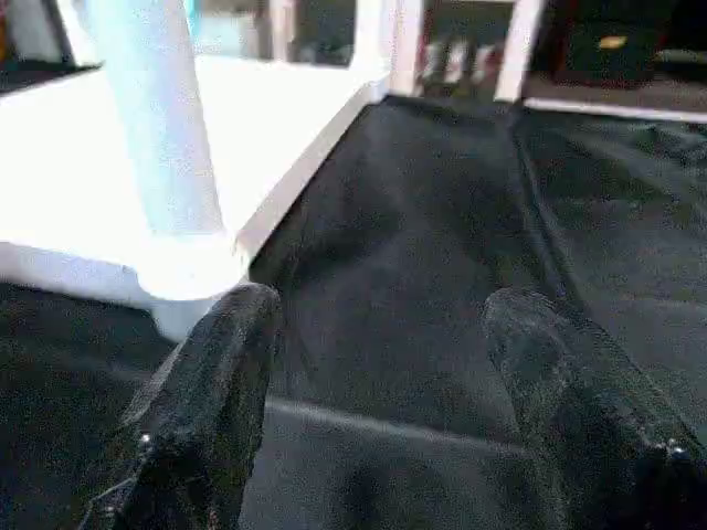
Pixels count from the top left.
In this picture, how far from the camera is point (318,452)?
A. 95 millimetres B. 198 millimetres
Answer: B.
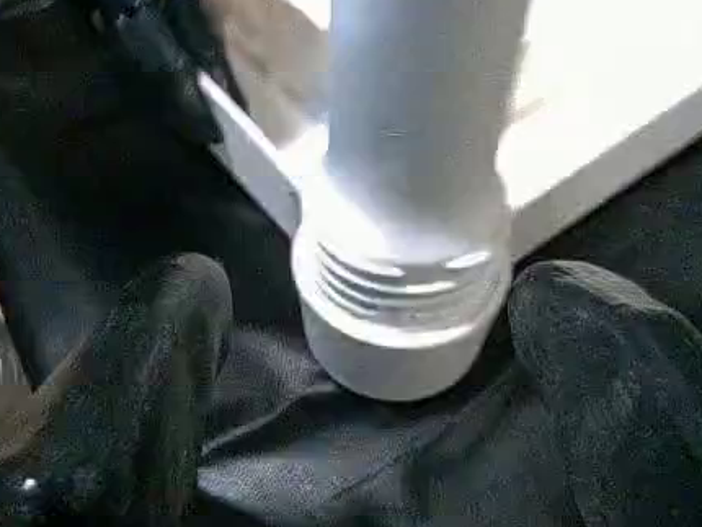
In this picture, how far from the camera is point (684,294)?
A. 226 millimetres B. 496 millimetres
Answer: A.
